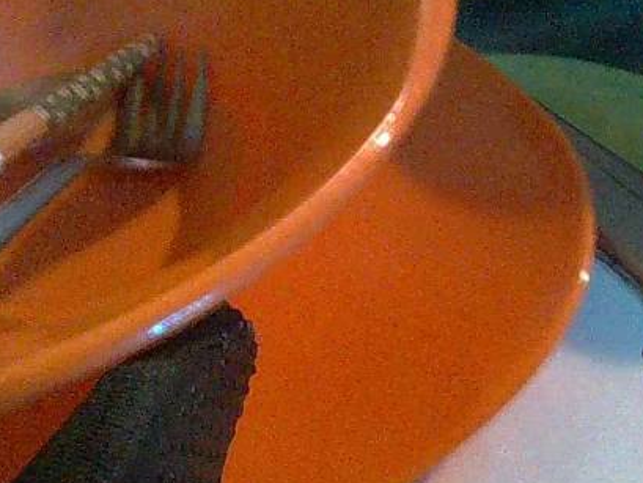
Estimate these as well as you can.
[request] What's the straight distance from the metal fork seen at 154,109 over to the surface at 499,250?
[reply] 9.5 cm
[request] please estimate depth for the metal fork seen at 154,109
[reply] 17.3 cm
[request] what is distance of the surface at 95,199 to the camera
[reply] 15.9 cm
